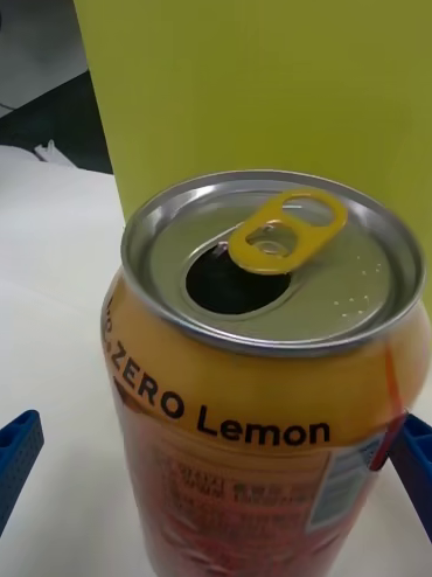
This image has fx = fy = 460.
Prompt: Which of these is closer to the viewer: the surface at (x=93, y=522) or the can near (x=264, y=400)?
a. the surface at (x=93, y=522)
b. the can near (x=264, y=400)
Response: b

